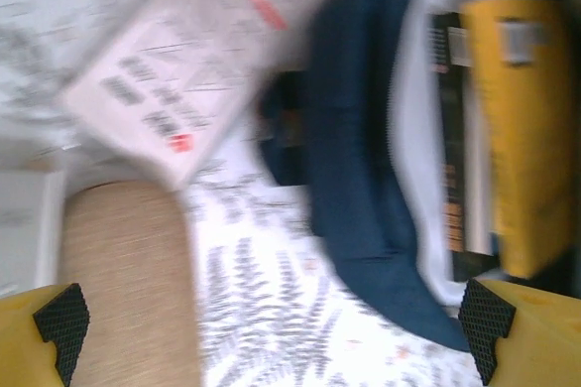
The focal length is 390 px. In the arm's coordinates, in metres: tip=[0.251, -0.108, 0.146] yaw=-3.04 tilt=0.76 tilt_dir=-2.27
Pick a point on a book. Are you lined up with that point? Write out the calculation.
Book: pixel (542, 152)
Spot straight below the gripper: (151, 244)
Error right in the image: about 0.181 m
Error up in the image: about 0.041 m
Image right, in the arm's axes = (cos(yaw), sin(yaw)) = (cos(-3.04), sin(-3.04)) = (-0.995, -0.101)
Image up, in the arm's axes = (-sin(yaw), cos(yaw)) = (0.101, -0.995)
Move = error right * image right + error up * image up = 0.181 * (-0.995, -0.101) + 0.041 * (0.101, -0.995) = (-0.176, -0.059) m
New position = tip + move = (0.251, -0.108) + (-0.176, -0.059) = (0.075, -0.167) m
Distance to move = sqrt((-0.176)^2 + (-0.059)^2) = 0.186 m
Lined up (within 0.02 m)? 0.186 >= 0.02, so no
